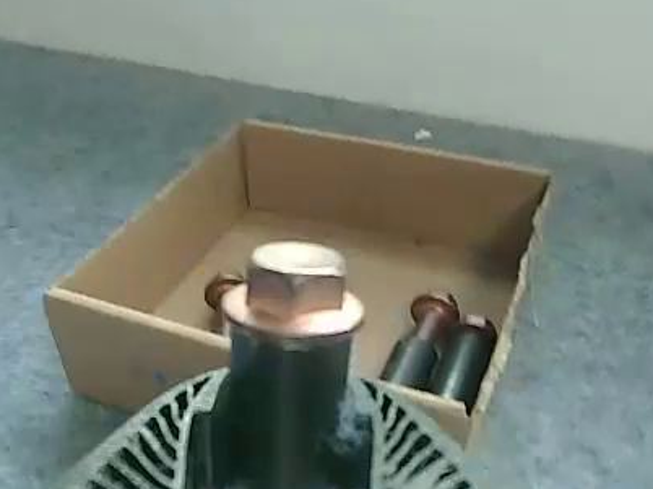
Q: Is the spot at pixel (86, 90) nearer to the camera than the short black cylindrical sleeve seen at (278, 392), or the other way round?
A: short black cylindrical sleeve seen at (278, 392)
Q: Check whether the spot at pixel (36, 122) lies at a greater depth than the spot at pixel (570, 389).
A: Yes
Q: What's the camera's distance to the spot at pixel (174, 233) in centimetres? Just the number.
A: 33
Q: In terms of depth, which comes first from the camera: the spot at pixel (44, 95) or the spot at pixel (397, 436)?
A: spot at pixel (397, 436)
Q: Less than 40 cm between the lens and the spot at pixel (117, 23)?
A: No
